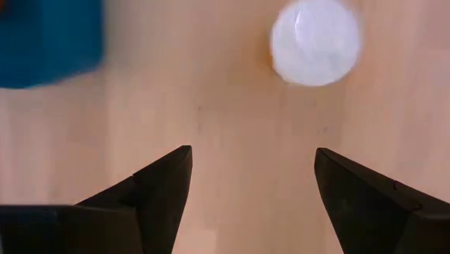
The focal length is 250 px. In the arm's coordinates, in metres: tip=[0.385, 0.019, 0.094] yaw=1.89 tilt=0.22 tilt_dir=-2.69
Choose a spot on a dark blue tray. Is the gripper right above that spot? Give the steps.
Dark blue tray: pixel (41, 40)
Going straight down, the gripper lands at: (247, 123)
Offset right in the image ≈ -0.164 m
Offset up in the image ≈ 0.068 m
Image right, in the arm's axes = (cos(yaw), sin(yaw)) = (cos(1.89), sin(1.89)) = (-0.314, 0.949)
Image up, in the arm's axes = (-sin(yaw), cos(yaw)) = (-0.949, -0.314)
Move = offset right × image right + offset up × image up = -0.164 × (-0.314, 0.949) + 0.068 × (-0.949, -0.314) = (-0.013, -0.177) m
Goal = tip + move = (0.385, 0.019) + (-0.013, -0.177) = (0.372, -0.158) m
Length of the move = √((-0.013)² + (-0.177)²) = 0.177 m
Lined up (within 0.02 m)? 0.177 ≥ 0.02, so no
